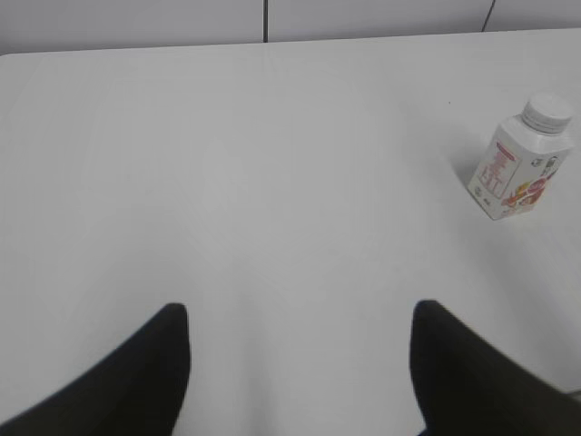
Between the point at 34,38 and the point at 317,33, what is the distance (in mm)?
440

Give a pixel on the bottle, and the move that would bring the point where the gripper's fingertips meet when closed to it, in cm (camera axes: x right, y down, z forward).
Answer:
[517,169], offset (21.6, -6.8, 31.4)

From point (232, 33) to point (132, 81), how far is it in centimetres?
18.7

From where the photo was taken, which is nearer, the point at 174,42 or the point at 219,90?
the point at 219,90

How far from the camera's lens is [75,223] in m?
0.46

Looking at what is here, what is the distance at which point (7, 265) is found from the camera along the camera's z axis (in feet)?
1.38

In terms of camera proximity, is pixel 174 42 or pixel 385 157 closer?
pixel 385 157

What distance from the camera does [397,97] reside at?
0.63 metres

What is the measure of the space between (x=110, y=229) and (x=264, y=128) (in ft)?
0.74

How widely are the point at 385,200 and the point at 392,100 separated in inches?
7.61

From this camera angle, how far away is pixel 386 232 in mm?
462

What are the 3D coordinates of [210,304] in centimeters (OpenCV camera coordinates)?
(-7.2, 9.1, 40.0)

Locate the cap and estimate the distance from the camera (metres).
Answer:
[546,109], 0.412 metres

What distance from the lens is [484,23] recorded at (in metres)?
0.78

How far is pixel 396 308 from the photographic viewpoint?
0.40 m

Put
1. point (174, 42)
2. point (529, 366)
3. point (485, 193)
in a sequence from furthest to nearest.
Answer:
point (174, 42)
point (485, 193)
point (529, 366)

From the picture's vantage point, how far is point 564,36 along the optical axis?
761 millimetres

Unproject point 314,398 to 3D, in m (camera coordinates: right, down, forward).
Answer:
(0.019, 0.151, 0.348)

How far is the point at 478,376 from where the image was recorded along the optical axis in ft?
0.27
